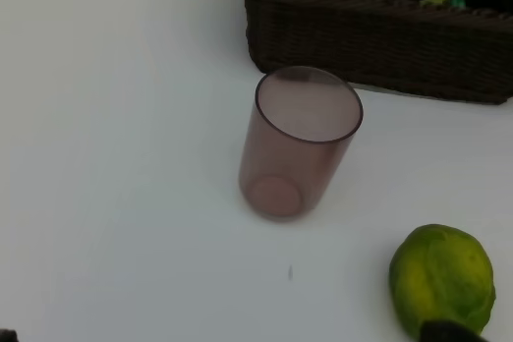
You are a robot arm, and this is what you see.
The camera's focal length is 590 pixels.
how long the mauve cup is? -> 108 mm
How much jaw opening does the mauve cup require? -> 66 mm
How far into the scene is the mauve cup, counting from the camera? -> 355 mm
